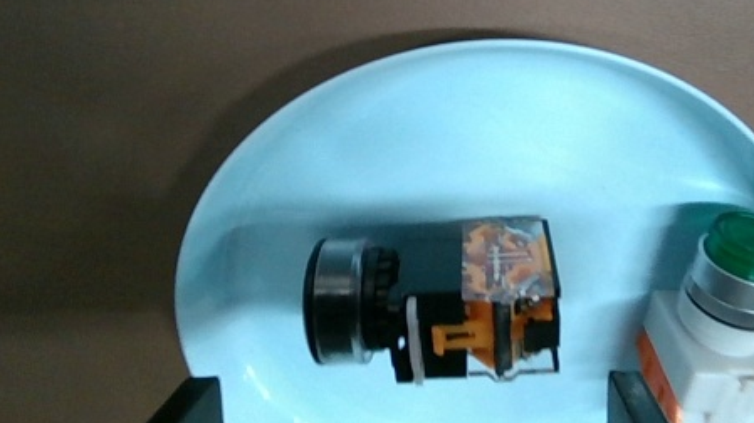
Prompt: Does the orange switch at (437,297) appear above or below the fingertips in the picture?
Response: The orange switch at (437,297) appears above the fingertips in the picture.

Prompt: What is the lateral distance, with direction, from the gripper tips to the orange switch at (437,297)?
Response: Compared with the fingertips, the orange switch at (437,297) sits off to the side by 0.4 cm right.

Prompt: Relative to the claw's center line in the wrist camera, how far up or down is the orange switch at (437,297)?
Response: In the eye-in-hand camera, the up/down gap between the gripper's aim and the orange switch at (437,297) is 2.3 cm up.

